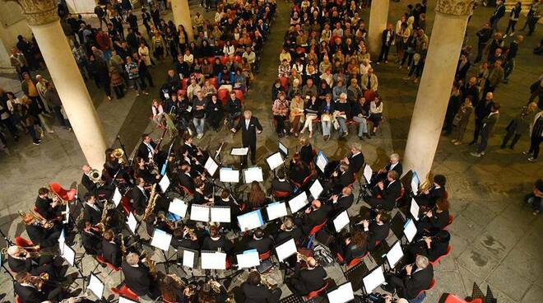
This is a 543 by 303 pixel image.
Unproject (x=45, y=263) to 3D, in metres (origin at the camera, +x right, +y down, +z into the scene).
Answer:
(-4.16, 2.06, 7.20)

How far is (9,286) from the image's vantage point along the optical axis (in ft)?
25.0

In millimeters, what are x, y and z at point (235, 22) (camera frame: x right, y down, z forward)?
(-1496, -5383, 16328)

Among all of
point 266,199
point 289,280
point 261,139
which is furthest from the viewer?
point 261,139

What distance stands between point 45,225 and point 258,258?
444cm

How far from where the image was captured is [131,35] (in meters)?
15.5

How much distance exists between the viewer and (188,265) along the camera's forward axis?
258 inches

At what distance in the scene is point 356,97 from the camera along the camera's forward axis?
11125 mm

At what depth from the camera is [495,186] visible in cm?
926

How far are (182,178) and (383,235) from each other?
13.9 feet

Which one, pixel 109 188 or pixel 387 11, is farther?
pixel 387 11

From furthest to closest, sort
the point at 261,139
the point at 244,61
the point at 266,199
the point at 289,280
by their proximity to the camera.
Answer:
the point at 244,61 > the point at 261,139 > the point at 266,199 > the point at 289,280

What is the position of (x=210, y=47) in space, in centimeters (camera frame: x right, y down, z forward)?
(-224, -380, 1424)

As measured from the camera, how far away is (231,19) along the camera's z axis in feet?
53.6

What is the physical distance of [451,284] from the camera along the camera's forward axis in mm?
7152

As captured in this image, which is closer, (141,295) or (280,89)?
(141,295)

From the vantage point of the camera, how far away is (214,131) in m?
11.8

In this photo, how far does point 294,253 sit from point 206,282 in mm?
1804

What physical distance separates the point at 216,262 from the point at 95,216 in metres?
3.07

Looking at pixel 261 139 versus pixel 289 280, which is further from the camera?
pixel 261 139

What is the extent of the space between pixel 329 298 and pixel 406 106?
8189 millimetres

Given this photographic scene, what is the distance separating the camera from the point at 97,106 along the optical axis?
13.1 meters

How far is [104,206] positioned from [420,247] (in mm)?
6184
